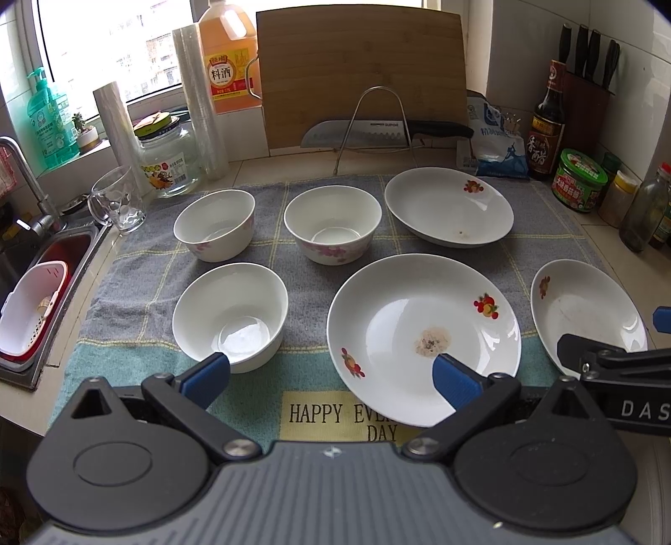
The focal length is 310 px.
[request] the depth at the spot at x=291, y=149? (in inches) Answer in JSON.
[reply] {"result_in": 22.6}
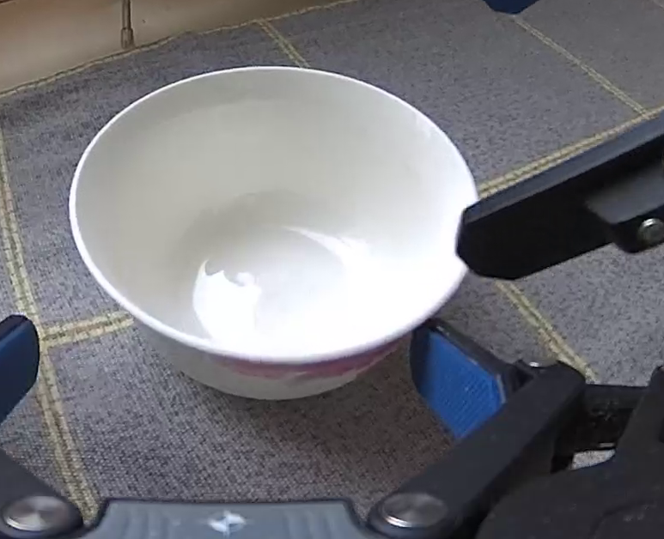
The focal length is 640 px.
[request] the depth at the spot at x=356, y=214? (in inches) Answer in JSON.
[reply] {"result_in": 8.5}
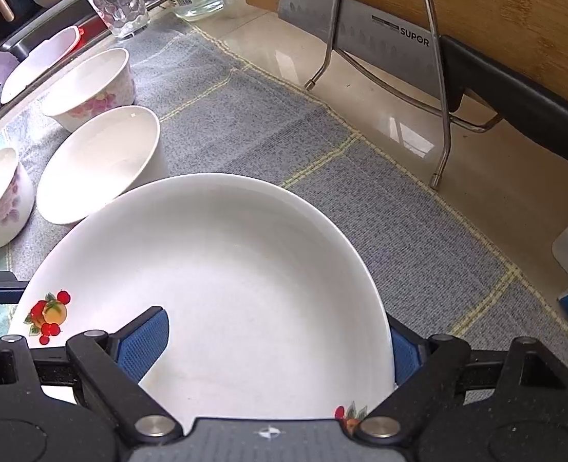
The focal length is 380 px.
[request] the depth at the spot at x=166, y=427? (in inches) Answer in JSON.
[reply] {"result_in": 2.2}
